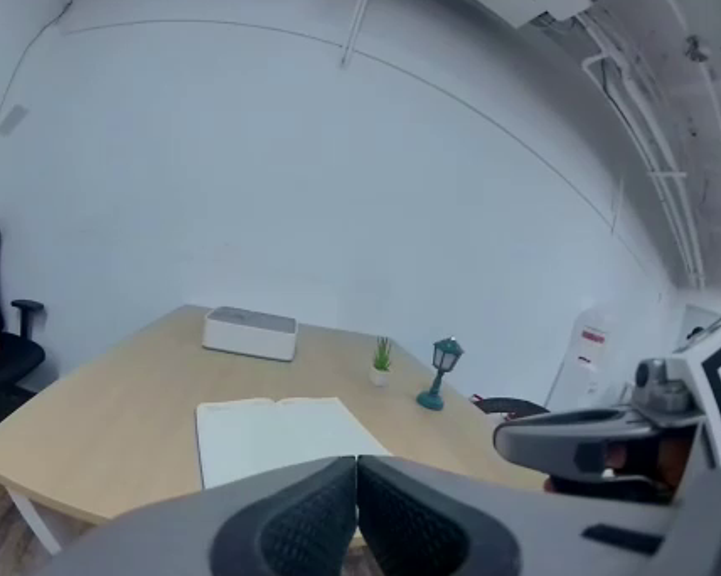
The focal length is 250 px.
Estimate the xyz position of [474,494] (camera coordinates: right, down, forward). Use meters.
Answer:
(0.036, 0.061, 0.058)

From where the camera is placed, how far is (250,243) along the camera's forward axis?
3.444 feet

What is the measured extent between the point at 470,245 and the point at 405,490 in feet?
4.816

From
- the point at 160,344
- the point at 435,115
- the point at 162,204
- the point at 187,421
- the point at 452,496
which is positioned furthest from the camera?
the point at 435,115

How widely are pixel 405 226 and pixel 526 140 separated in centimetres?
113.7

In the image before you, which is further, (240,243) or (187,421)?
(240,243)

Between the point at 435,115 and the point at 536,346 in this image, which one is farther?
the point at 536,346

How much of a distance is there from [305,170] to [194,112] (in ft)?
1.894

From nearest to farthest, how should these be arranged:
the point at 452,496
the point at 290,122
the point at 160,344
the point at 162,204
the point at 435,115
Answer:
the point at 452,496
the point at 160,344
the point at 162,204
the point at 290,122
the point at 435,115

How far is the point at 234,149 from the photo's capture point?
98.5cm

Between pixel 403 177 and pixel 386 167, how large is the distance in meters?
0.096

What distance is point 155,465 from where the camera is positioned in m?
0.218

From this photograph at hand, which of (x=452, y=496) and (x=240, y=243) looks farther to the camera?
(x=240, y=243)

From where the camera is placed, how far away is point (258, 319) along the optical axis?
0.743 meters

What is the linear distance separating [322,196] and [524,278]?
4.438ft

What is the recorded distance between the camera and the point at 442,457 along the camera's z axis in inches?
15.70

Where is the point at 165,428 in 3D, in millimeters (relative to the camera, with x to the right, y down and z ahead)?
(-297, 204, 288)

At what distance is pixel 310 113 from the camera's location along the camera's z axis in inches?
41.79

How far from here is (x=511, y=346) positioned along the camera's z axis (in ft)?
5.147

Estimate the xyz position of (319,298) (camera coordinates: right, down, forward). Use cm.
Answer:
(-19.0, 4.9, 116.3)

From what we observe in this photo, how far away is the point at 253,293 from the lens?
1.076m

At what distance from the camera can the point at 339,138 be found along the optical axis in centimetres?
111.1

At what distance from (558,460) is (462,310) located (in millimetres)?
1379
